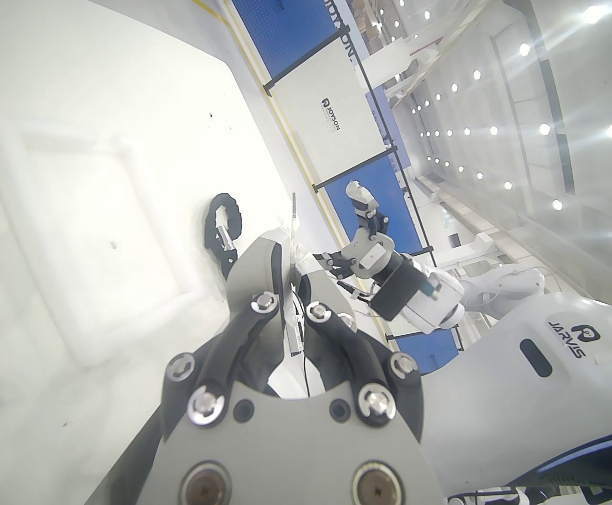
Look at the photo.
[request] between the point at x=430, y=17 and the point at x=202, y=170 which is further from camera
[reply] The point at x=430, y=17 is more distant.
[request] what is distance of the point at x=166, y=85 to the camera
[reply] Looks like 452 mm.
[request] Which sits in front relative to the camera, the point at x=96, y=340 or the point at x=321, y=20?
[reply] The point at x=96, y=340 is closer to the camera.
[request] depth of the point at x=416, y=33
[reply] Roughly 4132 mm.
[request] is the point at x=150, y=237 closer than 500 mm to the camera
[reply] yes
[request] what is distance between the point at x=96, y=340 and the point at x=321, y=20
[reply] Roughly 3338 mm.
